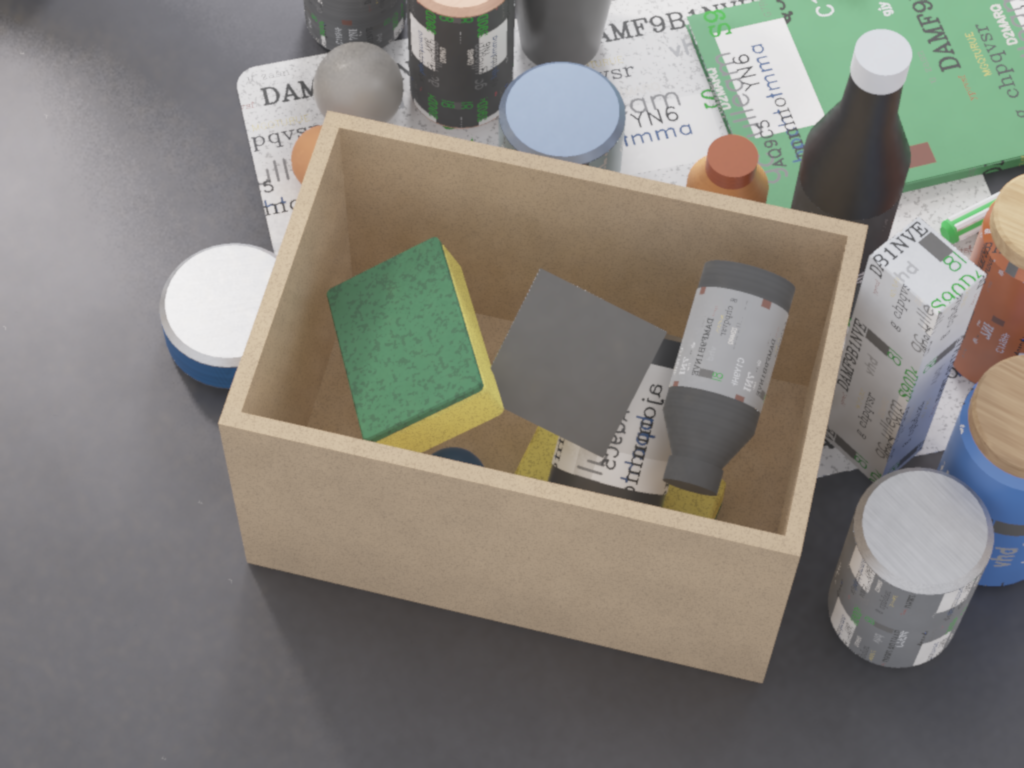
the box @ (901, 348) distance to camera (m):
1.2
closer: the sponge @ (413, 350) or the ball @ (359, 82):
sponge
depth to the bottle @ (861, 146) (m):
1.3
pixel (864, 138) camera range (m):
1.3
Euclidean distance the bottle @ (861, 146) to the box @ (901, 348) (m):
0.1
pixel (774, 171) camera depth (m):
1.4
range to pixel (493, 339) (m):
1.4
